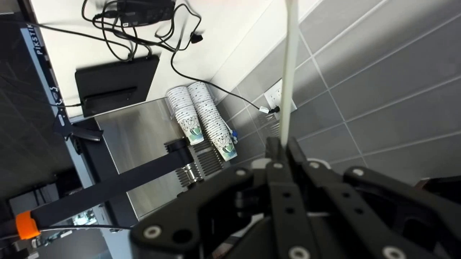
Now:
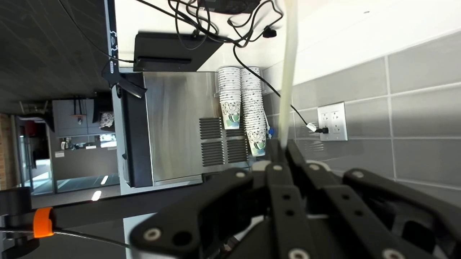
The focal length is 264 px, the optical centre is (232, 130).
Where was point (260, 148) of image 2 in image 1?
[230, 150]
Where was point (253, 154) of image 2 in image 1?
[226, 159]
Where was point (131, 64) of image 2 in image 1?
[80, 109]
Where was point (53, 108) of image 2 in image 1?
[12, 208]
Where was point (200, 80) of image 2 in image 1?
[152, 109]
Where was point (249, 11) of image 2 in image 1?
[168, 17]
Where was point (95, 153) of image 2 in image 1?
[73, 239]
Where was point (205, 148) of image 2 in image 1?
[178, 170]
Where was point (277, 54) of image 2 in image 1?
[214, 62]
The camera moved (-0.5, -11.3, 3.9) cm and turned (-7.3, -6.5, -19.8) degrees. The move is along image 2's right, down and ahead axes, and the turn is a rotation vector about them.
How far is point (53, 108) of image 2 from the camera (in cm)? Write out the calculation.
Match in image 1: (12, 208)
Lens distortion: small
With the camera's turn undone = (12, 208) rotated by (7.3, 6.5, 19.8) degrees = (54, 102)
Shift in y = 102 − 108 = -6 px, too small to triangulate
Estimated depth ≈ 487.9 cm
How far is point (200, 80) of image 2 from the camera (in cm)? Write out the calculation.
Match in image 1: (152, 109)
Lens distortion: small
With the camera's turn undone = (152, 109) rotated by (7.3, 6.5, 19.8) degrees = (199, 55)
Shift in y = 55 − 80 = -25 px
Pixels from centre = 55 − 130 = -75 px
Depth = (focal length × move down − pixels from centre × move ahead) / shift = (264 × (-11.3) − (-75) × 3.9) / (-25) = (-2983.2 − (-292.5)) / (-25) = -2690.7 / (-25) = 107.6 cm
